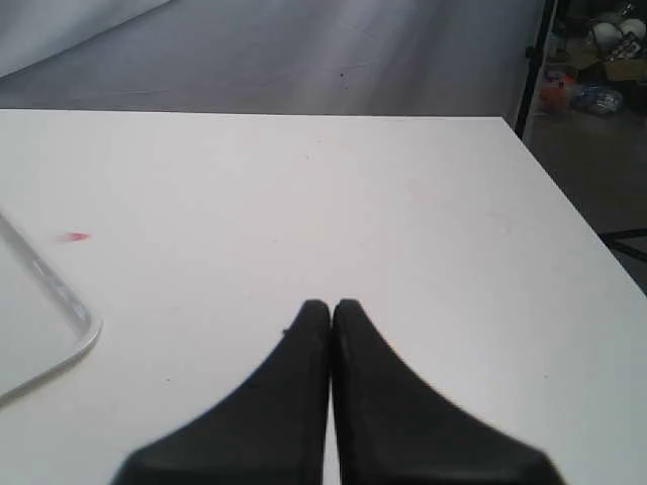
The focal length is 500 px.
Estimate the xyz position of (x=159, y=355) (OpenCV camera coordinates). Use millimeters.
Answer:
(-118, 95, 364)

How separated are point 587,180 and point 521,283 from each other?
1.847 metres

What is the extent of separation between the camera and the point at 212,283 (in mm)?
429

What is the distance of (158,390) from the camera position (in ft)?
1.114

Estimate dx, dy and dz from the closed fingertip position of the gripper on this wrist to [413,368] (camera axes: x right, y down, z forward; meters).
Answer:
(0.065, 0.071, 0.243)

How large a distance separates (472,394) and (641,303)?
194 mm

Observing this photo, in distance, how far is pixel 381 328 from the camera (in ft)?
1.292

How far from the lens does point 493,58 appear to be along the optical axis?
1200 millimetres

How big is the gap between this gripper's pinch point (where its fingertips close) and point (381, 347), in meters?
0.031

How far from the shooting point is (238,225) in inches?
19.68

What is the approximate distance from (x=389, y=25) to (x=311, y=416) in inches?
51.28

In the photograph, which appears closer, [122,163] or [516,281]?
[516,281]

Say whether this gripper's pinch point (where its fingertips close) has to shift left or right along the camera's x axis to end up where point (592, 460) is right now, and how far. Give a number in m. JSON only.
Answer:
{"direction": "right", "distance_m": 0.165}

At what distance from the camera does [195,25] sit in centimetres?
126.8

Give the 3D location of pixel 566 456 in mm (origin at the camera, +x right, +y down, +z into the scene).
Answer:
(151, 144, 312)

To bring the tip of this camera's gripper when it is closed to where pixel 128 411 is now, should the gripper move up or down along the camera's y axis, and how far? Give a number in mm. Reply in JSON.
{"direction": "down", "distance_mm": 88}

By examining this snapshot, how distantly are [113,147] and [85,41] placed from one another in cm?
80.1

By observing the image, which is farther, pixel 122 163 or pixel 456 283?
pixel 122 163

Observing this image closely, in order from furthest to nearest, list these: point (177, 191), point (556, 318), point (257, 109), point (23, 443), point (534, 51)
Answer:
point (257, 109)
point (534, 51)
point (177, 191)
point (556, 318)
point (23, 443)

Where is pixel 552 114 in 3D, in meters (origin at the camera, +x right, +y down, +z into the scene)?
(1.188, -0.567, 2.598)

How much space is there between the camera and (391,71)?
1307 mm

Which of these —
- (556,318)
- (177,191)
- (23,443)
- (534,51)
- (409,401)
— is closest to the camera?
(409,401)

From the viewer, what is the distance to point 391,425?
6.5 cm

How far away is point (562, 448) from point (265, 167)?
1.370 feet

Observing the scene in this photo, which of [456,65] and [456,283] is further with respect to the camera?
[456,65]

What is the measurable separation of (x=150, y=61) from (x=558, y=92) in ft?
7.069

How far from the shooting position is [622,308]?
42.4 cm
